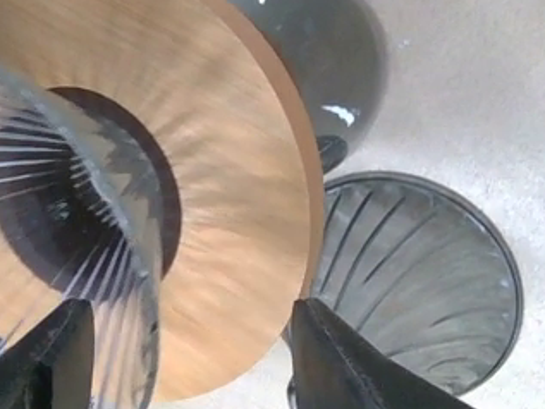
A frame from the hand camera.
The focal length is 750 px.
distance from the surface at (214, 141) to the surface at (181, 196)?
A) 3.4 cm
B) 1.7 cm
B)
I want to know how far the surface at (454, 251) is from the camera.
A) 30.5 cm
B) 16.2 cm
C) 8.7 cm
A)
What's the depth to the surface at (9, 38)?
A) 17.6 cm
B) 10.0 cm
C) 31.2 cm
A)
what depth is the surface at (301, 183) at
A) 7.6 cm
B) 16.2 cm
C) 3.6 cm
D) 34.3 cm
B)
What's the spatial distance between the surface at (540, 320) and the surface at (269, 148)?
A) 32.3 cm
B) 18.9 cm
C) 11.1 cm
B)
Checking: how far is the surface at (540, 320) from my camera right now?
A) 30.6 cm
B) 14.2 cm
A)
